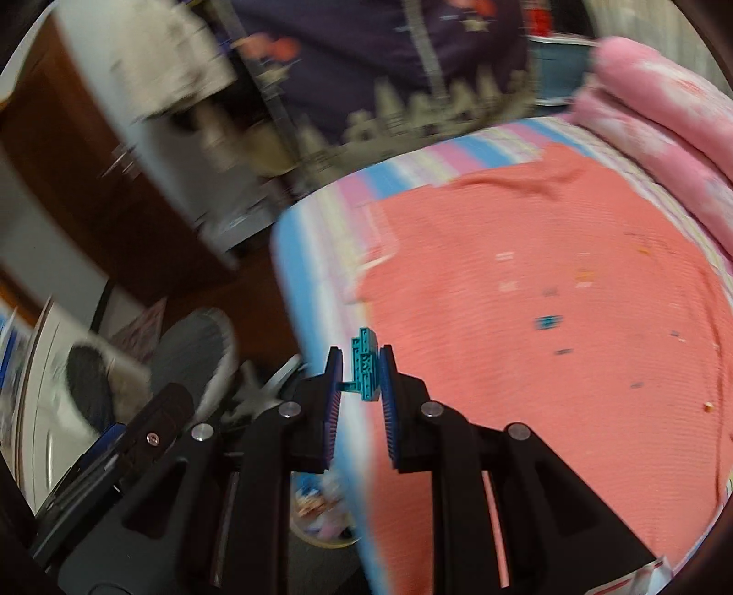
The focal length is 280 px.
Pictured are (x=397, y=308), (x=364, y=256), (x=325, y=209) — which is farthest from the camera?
(x=325, y=209)

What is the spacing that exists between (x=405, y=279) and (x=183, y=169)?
1.391 meters

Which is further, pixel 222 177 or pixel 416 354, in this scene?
pixel 222 177

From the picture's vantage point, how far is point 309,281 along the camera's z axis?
482 mm

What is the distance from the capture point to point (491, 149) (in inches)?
21.15

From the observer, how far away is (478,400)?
266 millimetres

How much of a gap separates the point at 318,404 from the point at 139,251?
5.853ft

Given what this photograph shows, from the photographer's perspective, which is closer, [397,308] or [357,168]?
[397,308]

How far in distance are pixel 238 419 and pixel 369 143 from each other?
1192 mm

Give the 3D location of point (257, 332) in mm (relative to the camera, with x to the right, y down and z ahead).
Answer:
(-478, 198, 1220)

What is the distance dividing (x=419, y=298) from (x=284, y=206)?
122.6 cm

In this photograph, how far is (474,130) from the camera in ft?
3.416

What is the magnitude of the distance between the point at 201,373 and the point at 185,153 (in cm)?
114.4

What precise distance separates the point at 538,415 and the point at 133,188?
1543mm

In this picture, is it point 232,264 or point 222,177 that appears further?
point 232,264

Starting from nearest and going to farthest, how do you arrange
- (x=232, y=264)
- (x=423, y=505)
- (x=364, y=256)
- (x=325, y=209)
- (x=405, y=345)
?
(x=423, y=505)
(x=405, y=345)
(x=364, y=256)
(x=325, y=209)
(x=232, y=264)

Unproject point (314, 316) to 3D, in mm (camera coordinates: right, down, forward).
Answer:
(-74, 42, 434)

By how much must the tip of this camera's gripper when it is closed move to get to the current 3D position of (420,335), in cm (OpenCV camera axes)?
(6.8, 1.8, 20.0)

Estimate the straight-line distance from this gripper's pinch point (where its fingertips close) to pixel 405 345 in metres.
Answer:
0.203

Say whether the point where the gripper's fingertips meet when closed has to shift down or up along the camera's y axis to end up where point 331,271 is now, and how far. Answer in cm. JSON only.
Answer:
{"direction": "up", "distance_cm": 6.7}

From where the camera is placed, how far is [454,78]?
2.801ft

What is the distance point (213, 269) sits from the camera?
1.428m

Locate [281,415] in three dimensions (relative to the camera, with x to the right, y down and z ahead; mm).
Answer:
(-24, 38, 76)

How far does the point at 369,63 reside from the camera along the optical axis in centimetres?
76.4

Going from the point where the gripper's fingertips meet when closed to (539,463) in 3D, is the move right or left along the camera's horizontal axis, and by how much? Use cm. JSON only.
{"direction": "right", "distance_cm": 4.6}

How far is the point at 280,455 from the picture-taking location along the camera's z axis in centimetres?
6.1

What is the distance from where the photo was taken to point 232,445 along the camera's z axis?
66 mm
